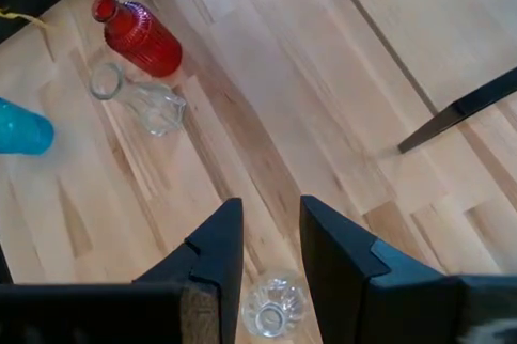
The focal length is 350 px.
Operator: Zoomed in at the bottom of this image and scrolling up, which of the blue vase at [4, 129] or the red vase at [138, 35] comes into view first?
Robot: The blue vase
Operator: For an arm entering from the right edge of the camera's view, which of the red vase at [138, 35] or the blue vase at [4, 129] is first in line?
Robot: The red vase
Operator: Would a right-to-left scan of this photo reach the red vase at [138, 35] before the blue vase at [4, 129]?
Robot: Yes
